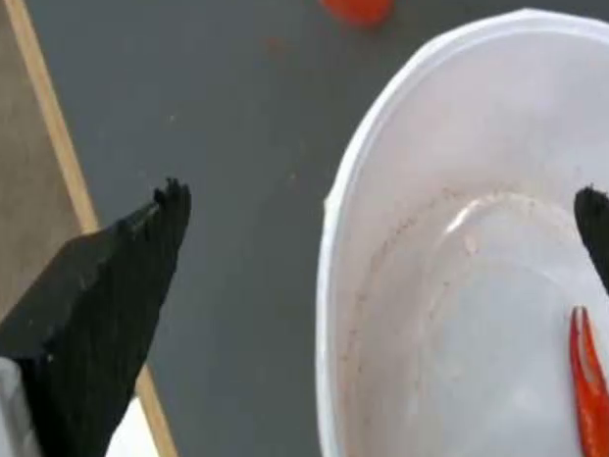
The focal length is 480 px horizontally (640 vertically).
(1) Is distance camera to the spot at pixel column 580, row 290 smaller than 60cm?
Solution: yes
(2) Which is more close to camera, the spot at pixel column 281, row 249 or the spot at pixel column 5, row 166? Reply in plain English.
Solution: Between the spot at pixel column 5, row 166 and the spot at pixel column 281, row 249, the nearer to the camera turns out to be the spot at pixel column 281, row 249.
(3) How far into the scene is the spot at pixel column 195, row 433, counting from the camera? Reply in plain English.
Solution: Looking through the camera, the spot at pixel column 195, row 433 is about 23.7cm away.
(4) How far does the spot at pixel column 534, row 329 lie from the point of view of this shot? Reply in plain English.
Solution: Seen from the camera, the spot at pixel column 534, row 329 lies at a depth of 25.8cm.
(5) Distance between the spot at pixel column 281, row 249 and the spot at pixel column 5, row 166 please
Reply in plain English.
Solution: The spot at pixel column 281, row 249 and the spot at pixel column 5, row 166 are 99.3cm apart.
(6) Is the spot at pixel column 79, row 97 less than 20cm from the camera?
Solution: no
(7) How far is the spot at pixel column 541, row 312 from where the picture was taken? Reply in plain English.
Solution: From where the picture was taken, the spot at pixel column 541, row 312 is about 26.1cm away.
